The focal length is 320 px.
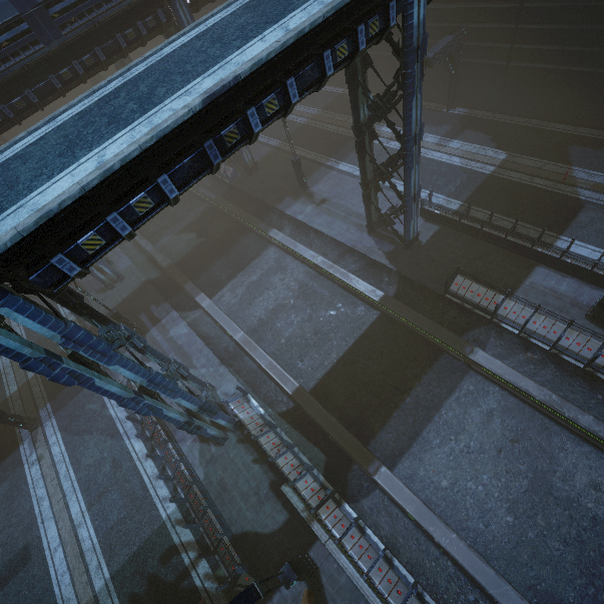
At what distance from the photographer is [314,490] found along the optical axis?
1240 centimetres

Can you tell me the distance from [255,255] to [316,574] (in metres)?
17.5

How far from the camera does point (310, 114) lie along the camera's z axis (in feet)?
95.4

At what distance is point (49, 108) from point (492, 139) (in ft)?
223

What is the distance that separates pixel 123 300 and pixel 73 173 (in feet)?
59.7

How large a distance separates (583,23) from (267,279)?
70.5ft

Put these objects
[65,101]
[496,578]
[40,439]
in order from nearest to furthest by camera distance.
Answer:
1. [496,578]
2. [40,439]
3. [65,101]

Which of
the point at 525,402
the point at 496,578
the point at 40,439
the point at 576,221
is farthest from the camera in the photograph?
the point at 40,439

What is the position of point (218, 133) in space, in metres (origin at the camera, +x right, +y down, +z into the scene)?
(-1.95, -3.94, 7.47)

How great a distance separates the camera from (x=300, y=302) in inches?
764

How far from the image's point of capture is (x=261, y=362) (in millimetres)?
17038

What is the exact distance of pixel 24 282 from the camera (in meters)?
7.18

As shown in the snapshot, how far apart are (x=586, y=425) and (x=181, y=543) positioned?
16367 mm

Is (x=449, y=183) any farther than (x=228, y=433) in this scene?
Yes

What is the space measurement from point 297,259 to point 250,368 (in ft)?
25.8

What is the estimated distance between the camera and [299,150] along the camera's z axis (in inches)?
1038

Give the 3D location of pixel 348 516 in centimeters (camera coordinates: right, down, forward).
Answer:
(170, 797, 1195)

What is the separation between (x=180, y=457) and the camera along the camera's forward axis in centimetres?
1450

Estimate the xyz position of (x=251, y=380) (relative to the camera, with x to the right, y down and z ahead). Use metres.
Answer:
(-2.67, 4.15, 17.00)

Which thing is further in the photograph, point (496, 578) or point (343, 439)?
point (343, 439)

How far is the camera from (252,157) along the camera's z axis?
25521mm

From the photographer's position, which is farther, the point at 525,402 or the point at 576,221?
the point at 576,221

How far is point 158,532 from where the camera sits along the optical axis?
531 inches
